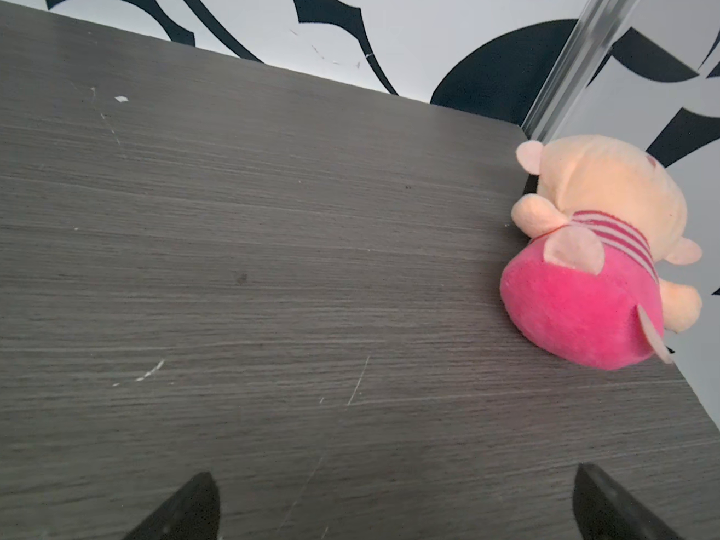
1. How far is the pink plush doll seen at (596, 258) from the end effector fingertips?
Close to 154 mm.
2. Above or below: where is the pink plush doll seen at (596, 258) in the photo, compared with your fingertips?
The pink plush doll seen at (596, 258) appears above the fingertips in the photo.
